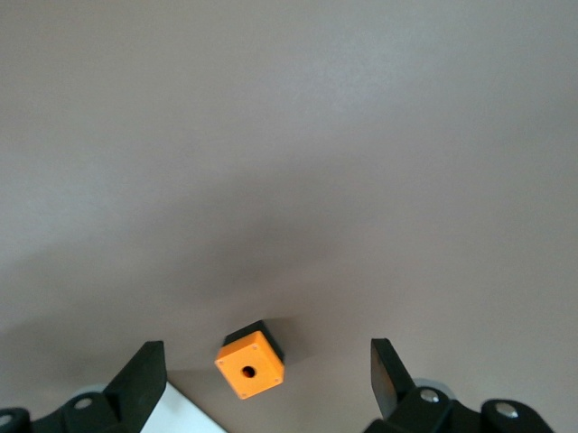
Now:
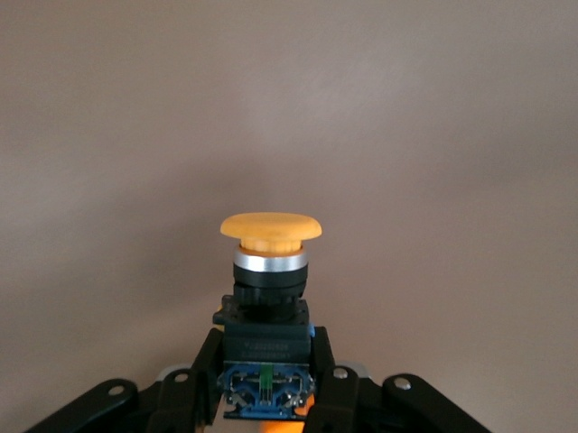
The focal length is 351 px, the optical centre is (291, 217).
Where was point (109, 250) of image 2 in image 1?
[94, 221]
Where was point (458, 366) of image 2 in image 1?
[388, 314]
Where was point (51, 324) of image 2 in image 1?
[58, 280]
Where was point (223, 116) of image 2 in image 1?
[166, 111]
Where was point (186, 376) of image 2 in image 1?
on the gripper
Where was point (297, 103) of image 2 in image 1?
[223, 95]
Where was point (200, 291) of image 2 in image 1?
[165, 252]
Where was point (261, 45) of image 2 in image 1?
[189, 51]
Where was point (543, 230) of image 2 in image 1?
[452, 190]
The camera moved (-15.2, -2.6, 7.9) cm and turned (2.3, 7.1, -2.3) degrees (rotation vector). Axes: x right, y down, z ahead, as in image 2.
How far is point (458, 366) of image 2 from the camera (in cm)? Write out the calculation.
In image 1: (388, 314)
Lens distortion: small
Without the rotation = (388, 314) rotated by (-2.3, -7.1, 2.3) degrees = (339, 330)
Shift in x = 339 - 458 = -119 px
Pixels from centre = 339 - 291 = 48 px
Depth = (focal length × move right - pixels from centre × move ahead) / shift = (351 × (-15.2) - 48 × 7.9) / (-119) = (-5335.2 - 379.2) / (-119) = -5714.4 / (-119) = 48.0 cm
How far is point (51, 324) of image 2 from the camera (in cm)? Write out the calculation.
In image 1: (58, 280)
Lens distortion: small
Without the rotation = (58, 280) rotated by (-2.3, -7.1, 2.3) degrees = (-16, 290)
Shift in x = -16 - 51 = -67 px
Pixels from centre = -16 - 291 = -307 px
Depth = (focal length × move right - pixels from centre × move ahead) / shift = (351 × (-15.2) - (-307) × 7.9) / (-67) = (-5335.2 - (-2425.3)) / (-67) = -2909.9 / (-67) = 43.4 cm
